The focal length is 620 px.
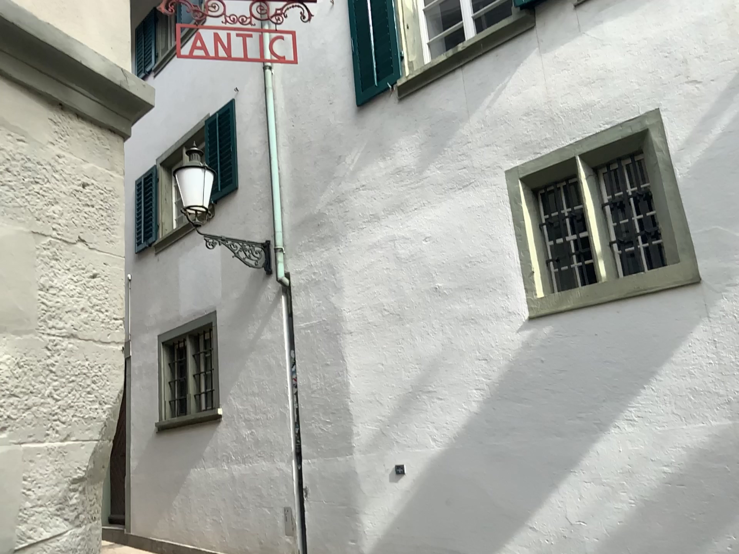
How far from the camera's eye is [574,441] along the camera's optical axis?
180 inches

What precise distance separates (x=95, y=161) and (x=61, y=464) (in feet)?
3.14

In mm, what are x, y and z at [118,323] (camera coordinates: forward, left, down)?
(1949, 775, 145)

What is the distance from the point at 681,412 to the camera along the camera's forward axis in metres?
4.11

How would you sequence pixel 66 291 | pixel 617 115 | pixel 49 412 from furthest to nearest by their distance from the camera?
pixel 617 115 → pixel 66 291 → pixel 49 412

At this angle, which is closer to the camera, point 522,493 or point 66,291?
point 66,291

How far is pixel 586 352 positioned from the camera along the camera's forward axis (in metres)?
4.63

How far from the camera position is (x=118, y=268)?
6.59 feet

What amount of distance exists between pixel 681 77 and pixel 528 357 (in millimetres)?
2337

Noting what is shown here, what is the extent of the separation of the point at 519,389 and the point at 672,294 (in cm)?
137

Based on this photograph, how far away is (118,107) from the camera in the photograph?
2.11 meters

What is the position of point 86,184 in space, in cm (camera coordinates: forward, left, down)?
(196, 88, -30)

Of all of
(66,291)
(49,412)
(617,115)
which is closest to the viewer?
(49,412)

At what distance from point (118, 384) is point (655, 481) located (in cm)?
369

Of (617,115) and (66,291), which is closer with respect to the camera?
(66,291)

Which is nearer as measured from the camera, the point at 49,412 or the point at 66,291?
the point at 49,412

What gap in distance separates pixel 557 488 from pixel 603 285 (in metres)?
1.56

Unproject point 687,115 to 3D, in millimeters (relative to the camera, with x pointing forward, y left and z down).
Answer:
(4340, -2279, -1140)

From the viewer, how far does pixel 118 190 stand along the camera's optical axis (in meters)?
2.09

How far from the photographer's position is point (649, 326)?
4.33 m

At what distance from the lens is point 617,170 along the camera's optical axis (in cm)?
466

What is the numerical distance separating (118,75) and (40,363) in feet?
3.25

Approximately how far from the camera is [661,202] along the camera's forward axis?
14.4 feet
